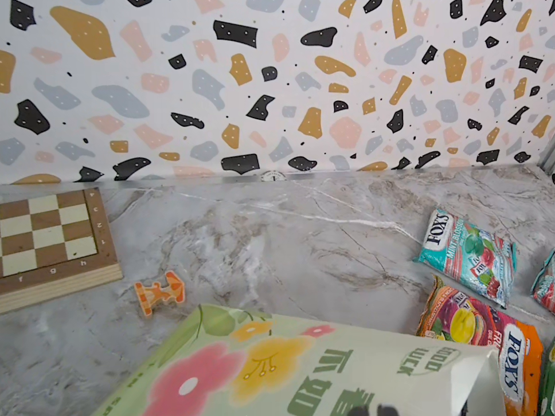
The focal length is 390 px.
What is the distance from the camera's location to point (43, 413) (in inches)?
15.94

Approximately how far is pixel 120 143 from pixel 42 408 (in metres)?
0.315

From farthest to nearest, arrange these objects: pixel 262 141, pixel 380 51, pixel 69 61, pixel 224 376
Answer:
pixel 262 141 → pixel 380 51 → pixel 69 61 → pixel 224 376

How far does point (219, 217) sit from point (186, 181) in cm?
8.6

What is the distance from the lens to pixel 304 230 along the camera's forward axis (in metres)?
0.567

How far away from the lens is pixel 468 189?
659 mm

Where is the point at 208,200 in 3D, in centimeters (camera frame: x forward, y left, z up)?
(59.6, 8.9, 0.9)

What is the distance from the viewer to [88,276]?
478 mm

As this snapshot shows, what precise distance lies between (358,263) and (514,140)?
46.9 centimetres

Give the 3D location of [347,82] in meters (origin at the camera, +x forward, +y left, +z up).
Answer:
(0.586, -0.111, 0.179)

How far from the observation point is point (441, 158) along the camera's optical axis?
0.720m

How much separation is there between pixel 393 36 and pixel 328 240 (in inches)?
11.67

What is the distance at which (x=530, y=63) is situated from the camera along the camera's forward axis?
1.980ft

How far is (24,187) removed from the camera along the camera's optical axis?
0.614 meters

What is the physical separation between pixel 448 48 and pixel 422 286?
0.352 metres

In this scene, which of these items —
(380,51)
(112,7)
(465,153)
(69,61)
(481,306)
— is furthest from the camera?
(465,153)

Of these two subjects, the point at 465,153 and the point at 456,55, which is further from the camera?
the point at 465,153

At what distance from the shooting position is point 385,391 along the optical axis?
5.84 inches

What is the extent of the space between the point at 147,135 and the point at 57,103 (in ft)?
0.323

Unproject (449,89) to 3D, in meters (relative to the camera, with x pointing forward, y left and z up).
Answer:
(0.617, -0.295, 0.192)

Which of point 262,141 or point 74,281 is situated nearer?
point 74,281

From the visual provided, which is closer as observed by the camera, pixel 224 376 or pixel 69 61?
pixel 224 376

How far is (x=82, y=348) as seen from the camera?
0.445 meters
